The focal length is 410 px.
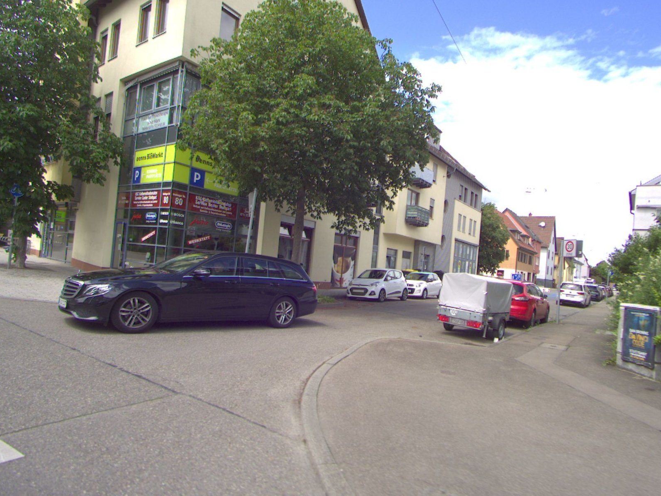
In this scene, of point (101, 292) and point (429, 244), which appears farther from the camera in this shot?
point (429, 244)

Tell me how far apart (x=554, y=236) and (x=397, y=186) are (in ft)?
236

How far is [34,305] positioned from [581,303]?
94.3 ft

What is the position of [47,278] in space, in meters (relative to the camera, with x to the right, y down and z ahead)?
(-9.44, 1.01, 14.19)

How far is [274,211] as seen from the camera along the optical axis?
17.9 m

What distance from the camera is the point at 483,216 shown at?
149 feet

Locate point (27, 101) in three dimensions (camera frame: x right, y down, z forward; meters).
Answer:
(-10.57, -4.93, 15.03)

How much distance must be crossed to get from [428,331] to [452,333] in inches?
27.2

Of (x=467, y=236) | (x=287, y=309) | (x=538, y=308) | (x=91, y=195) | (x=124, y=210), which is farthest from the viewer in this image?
(x=467, y=236)

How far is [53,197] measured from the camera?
18.8 m

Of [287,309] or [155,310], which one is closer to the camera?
[155,310]

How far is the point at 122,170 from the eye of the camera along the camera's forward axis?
17147 millimetres

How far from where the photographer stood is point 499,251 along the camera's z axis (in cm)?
4575

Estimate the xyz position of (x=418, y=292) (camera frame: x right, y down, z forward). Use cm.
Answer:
(468, 226, 2137)

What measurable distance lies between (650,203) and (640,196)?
2.14ft

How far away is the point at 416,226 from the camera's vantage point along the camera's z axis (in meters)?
29.8

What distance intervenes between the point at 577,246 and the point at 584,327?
8.77ft

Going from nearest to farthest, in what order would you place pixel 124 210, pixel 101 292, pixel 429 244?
pixel 101 292
pixel 124 210
pixel 429 244

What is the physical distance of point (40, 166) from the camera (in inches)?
652

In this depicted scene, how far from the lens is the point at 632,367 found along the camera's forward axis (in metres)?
6.64

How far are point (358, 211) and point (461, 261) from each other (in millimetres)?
27182

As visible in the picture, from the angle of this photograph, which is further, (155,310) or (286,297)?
(286,297)

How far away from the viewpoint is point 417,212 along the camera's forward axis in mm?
28047
